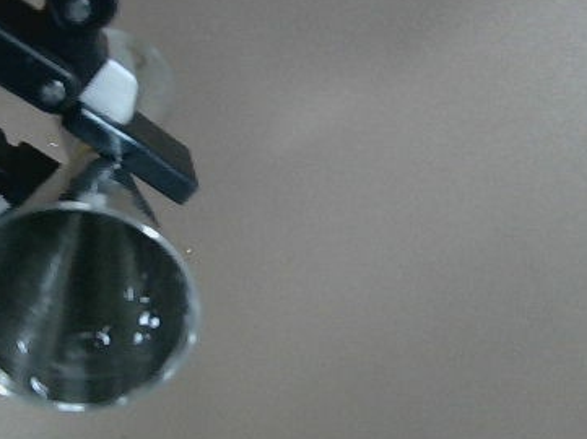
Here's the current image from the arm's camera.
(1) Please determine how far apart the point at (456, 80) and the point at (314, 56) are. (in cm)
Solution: 6.7 cm
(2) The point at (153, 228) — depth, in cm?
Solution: 15.8 cm
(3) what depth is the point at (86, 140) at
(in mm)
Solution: 188 mm
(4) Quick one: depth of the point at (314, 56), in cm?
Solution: 35.1 cm
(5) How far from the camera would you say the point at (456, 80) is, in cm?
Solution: 36.3 cm
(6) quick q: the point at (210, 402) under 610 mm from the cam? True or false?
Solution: True
